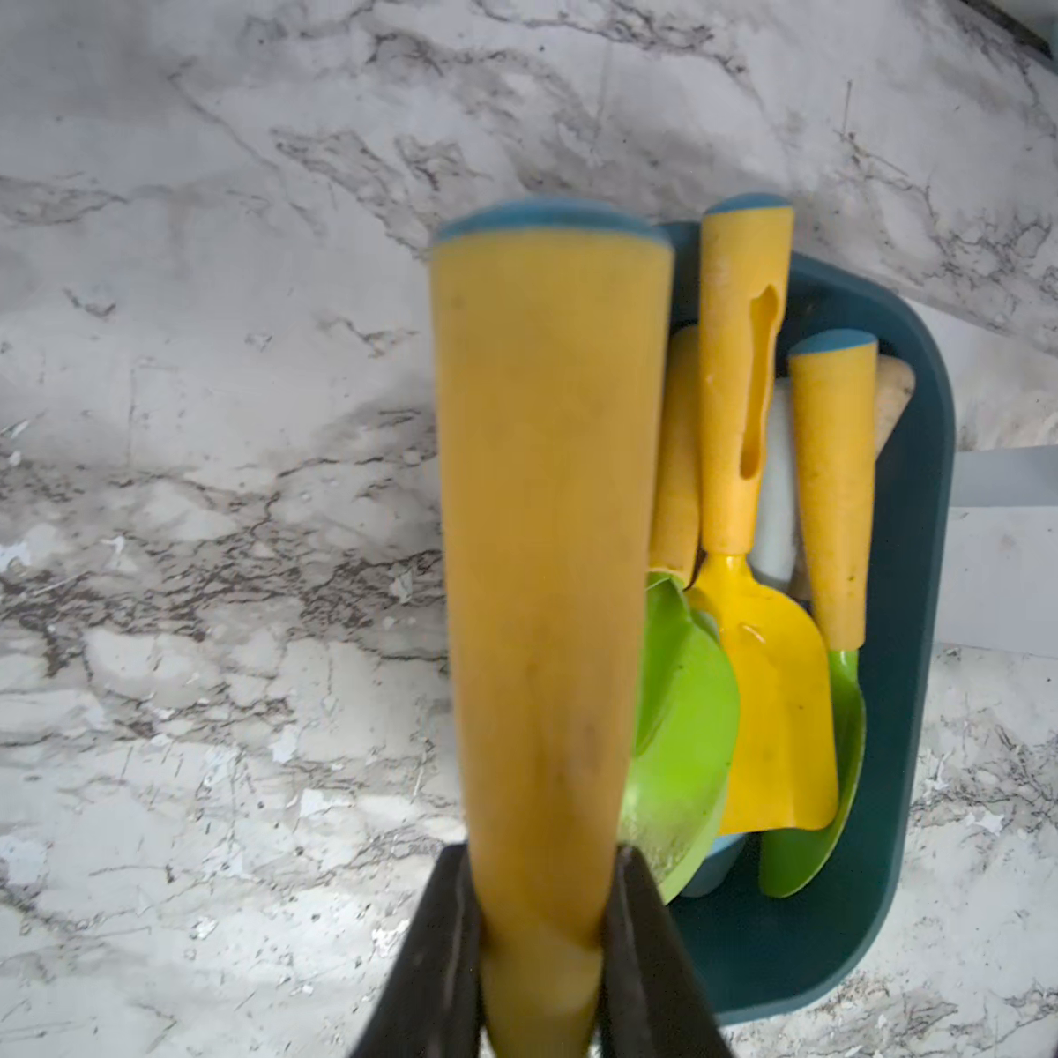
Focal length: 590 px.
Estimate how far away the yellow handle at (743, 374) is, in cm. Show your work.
True size ≈ 2.2 cm
Opposite edges: (700, 371), (772, 377)
Apparent size = √((772 - 700)² + (377 - 371)²) = 72 px
Depth = focal length × true size / apparent size = 590 × 2.2 / 72 = 18.0 cm
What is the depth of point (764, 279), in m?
0.17
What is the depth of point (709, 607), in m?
0.21
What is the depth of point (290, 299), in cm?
20.6
